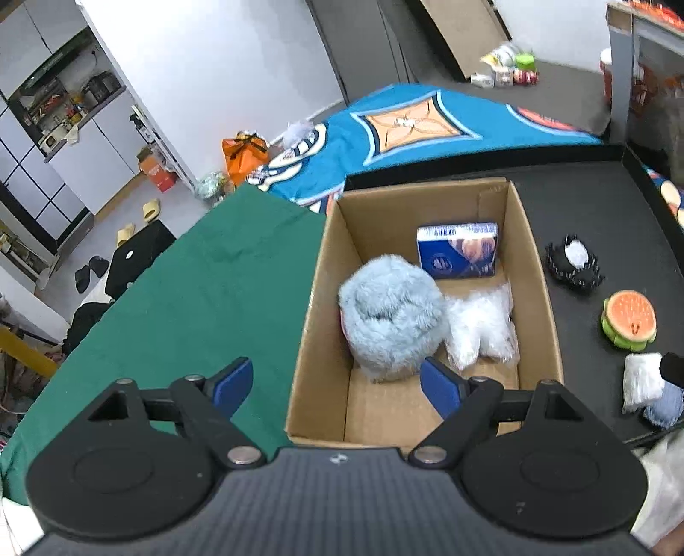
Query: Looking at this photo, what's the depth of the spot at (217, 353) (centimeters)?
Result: approx. 33.0 centimeters
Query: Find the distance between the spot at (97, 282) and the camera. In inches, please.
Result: approx. 55.2 inches
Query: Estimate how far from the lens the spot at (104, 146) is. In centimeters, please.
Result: approx. 165.0 centimeters
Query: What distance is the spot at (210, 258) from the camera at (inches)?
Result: approx. 16.9 inches
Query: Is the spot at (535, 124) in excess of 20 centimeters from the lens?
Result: yep
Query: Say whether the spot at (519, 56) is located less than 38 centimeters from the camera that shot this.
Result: nope
